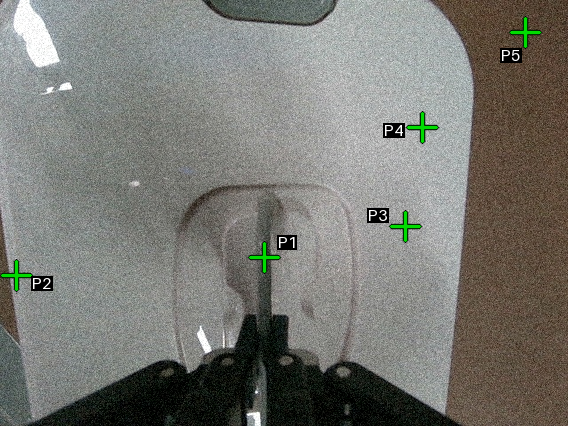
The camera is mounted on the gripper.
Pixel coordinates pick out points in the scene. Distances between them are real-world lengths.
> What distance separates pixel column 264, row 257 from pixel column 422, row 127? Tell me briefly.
Best guess: 122 millimeters.
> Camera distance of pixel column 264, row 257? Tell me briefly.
172 millimeters, roughly.
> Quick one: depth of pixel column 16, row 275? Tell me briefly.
Looks like 177 millimeters.
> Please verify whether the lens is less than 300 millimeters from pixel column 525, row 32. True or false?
false
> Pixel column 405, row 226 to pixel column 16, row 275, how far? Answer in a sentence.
They're about 222 millimeters apart.
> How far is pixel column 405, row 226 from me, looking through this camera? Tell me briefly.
Somewhere near 220 millimeters.
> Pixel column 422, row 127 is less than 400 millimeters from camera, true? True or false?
true
